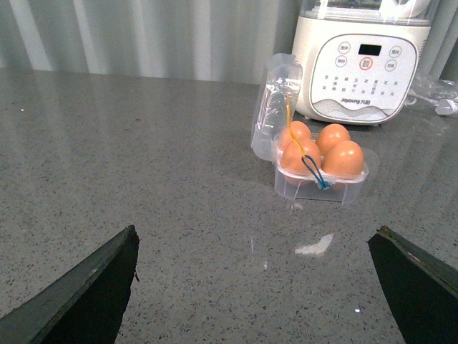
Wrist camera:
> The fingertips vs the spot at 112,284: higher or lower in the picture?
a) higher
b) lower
a
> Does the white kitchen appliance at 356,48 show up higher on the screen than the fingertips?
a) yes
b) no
a
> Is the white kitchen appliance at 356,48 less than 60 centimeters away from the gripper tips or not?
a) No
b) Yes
b
